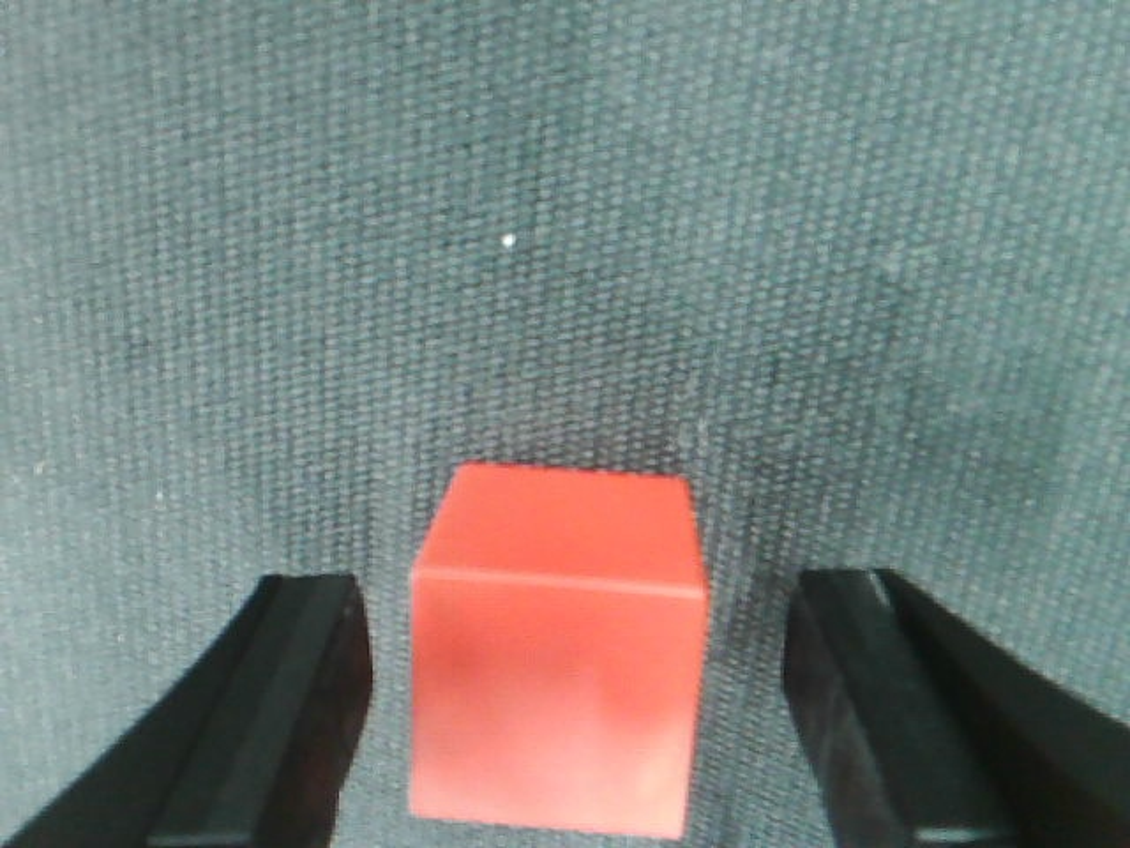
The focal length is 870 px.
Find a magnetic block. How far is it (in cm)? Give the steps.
Pixel: (560, 652)
Edge pixels: (412, 638), (703, 660)
Span in the image = sqrt((703 - 412)^2 + (660 - 638)^2) = 292 px
Actual span: about 3.3 cm
Distance from the camera = focal length * actual span / span in the image = 870 * 3.3 / 292 = 9.8 cm
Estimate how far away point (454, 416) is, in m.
0.12
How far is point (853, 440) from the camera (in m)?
0.12
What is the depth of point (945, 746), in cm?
8.0
